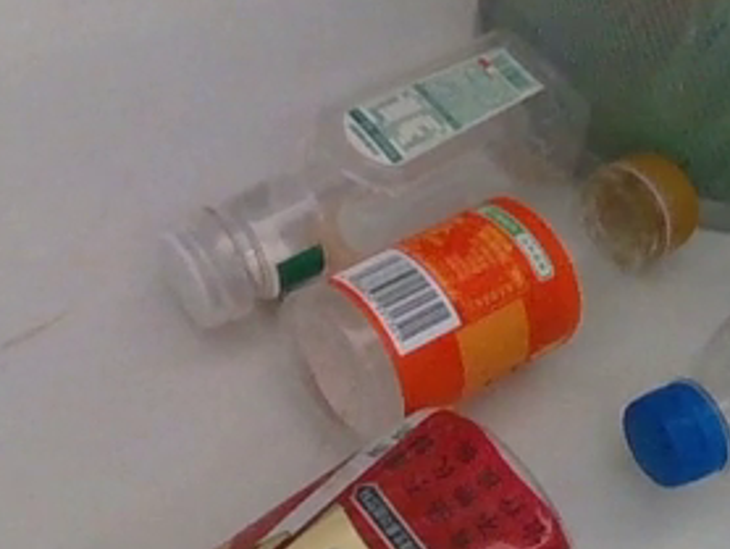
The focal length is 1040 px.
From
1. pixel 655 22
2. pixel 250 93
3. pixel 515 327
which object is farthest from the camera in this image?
pixel 250 93

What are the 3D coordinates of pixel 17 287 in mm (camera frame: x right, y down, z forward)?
(-134, 5, 386)

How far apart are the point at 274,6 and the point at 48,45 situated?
10.8 cm

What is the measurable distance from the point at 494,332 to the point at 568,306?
32mm

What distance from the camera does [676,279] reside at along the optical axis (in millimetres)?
414

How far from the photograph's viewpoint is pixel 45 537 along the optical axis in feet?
1.090

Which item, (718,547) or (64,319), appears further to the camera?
(64,319)

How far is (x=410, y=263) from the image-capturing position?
1.095 ft

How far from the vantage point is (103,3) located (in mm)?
482

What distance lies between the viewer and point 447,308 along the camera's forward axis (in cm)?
32.7

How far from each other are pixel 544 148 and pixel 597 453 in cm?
11.4

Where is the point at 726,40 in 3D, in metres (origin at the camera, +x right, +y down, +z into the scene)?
(0.120, -0.078, 0.356)

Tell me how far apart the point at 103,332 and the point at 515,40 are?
0.193 meters

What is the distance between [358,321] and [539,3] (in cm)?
16.0

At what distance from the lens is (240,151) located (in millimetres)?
435

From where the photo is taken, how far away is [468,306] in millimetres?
330

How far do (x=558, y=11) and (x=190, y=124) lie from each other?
0.521ft

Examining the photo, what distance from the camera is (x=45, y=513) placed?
33.7 cm

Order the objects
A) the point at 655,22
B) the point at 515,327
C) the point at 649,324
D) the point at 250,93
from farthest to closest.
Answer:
the point at 250,93
the point at 649,324
the point at 655,22
the point at 515,327

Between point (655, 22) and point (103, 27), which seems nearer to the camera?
point (655, 22)

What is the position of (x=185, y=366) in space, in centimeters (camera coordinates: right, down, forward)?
(-6.6, 3.3, 37.4)

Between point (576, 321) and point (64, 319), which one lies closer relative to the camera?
point (576, 321)

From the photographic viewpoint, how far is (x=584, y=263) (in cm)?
40.8
